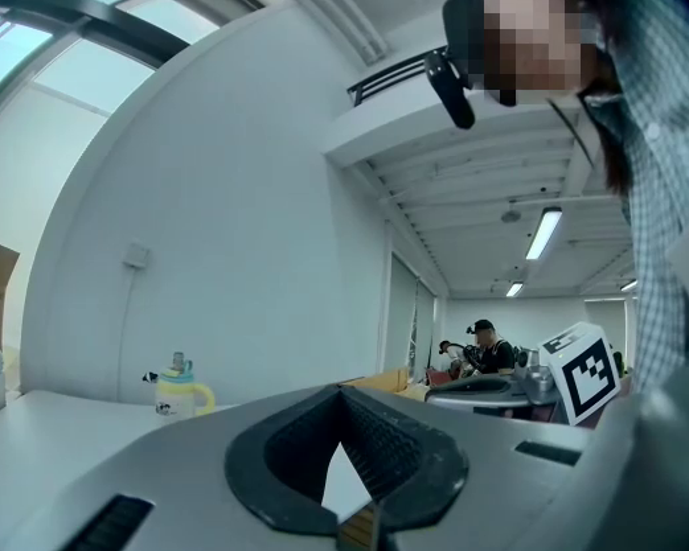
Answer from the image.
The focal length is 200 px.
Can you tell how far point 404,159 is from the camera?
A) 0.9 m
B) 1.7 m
B
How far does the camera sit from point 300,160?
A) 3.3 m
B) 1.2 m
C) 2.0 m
B
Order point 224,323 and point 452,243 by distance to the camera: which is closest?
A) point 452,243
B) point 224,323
B
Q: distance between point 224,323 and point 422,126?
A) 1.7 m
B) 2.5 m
A
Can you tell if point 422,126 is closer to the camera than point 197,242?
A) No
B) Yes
A
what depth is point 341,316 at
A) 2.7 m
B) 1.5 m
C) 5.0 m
B
